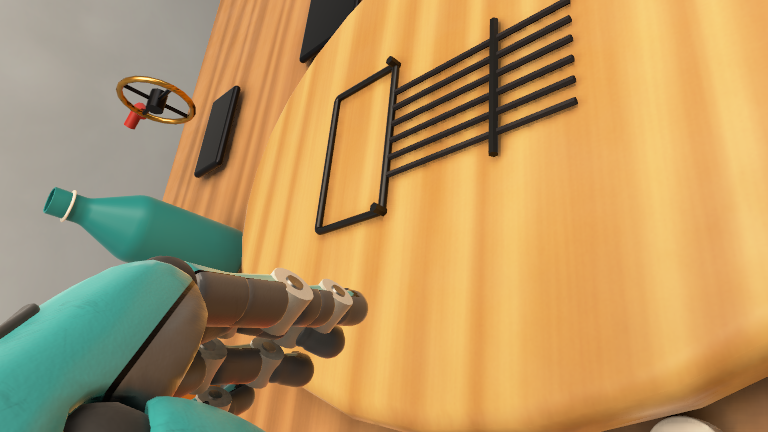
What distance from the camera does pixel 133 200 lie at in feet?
1.68

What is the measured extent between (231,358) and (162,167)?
1.40 metres

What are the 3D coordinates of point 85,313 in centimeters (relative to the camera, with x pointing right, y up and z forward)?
(-3.6, -1.2, 6.3)

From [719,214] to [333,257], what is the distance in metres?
0.24

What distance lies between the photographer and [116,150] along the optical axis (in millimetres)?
1324

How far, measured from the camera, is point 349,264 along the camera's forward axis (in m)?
0.36

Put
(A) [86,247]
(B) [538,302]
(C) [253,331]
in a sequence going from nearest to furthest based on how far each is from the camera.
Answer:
(C) [253,331] → (B) [538,302] → (A) [86,247]

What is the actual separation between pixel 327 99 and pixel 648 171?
30.2cm

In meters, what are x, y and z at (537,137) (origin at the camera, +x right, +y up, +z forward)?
(0.083, 0.043, 0.284)

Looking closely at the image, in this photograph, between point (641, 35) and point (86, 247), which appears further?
point (86, 247)

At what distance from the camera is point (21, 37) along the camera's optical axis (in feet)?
4.03

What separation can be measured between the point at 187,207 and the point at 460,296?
22.67 inches

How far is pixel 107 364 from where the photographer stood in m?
0.06

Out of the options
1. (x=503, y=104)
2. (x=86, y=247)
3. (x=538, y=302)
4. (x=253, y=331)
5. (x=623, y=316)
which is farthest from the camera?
(x=86, y=247)

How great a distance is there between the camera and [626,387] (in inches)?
8.26

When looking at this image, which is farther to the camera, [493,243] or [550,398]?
[493,243]

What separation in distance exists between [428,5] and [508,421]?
0.31m

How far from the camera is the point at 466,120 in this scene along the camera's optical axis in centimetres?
32.9

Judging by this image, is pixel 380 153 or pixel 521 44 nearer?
pixel 521 44

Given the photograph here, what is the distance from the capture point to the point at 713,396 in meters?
0.20

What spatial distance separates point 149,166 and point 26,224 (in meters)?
0.32

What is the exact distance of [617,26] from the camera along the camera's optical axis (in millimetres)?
271

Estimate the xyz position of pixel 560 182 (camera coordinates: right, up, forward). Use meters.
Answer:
(0.089, 0.017, 0.263)
